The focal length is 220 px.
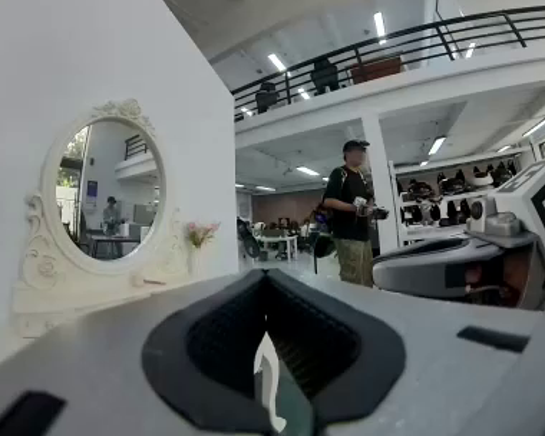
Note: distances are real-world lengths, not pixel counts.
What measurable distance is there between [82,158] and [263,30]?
464.1cm

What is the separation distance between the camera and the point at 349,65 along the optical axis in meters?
3.009

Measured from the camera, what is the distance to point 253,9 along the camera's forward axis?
10.824 feet

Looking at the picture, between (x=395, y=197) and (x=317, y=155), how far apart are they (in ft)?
8.582

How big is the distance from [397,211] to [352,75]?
2247mm

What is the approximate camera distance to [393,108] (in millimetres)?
2439

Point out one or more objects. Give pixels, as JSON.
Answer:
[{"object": "mirror", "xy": [109, 195]}]

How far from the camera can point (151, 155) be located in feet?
2.963

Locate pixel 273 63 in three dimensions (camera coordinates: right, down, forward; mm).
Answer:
(61, -3935, 4651)

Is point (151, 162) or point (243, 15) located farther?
point (243, 15)

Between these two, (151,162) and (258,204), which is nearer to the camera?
(151,162)

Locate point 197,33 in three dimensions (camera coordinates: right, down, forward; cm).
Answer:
(-186.2, -445.2, 388.9)

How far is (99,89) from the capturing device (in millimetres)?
610

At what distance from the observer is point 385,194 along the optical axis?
8.478ft

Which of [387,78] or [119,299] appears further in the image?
[387,78]

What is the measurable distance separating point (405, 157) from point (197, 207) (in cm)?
500.7

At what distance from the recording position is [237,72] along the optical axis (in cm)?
486.3

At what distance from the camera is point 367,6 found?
3038mm
